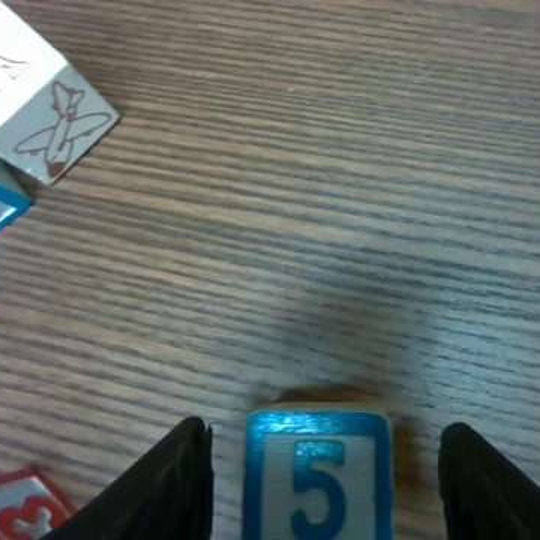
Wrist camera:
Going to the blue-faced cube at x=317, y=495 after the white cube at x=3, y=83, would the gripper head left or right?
right
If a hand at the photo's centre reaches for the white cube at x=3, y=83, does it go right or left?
left
